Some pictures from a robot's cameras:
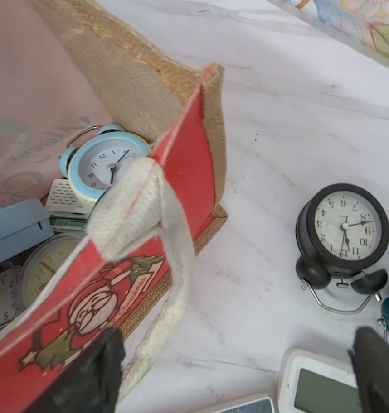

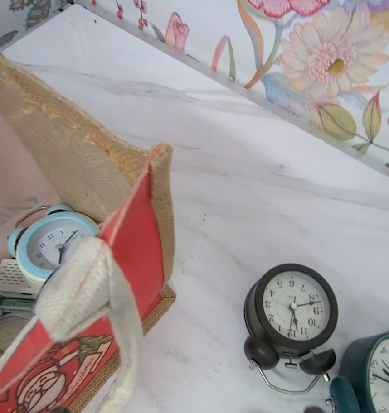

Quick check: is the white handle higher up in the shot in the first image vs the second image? yes
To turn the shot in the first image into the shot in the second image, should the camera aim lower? no
